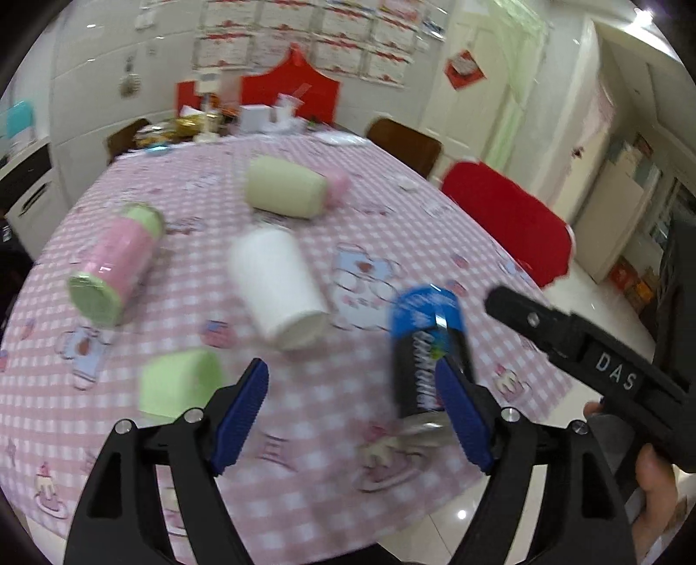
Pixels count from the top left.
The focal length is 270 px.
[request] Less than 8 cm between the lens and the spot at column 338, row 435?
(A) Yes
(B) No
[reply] B
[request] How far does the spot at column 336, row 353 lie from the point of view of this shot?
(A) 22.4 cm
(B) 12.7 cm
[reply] A
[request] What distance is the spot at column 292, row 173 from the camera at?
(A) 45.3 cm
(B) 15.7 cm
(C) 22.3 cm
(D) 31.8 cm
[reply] D
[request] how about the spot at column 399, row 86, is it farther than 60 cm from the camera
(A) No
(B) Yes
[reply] B
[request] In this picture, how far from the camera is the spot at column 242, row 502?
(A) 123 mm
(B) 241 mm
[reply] A
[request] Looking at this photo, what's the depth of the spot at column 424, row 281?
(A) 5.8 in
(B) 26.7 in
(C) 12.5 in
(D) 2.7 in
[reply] C
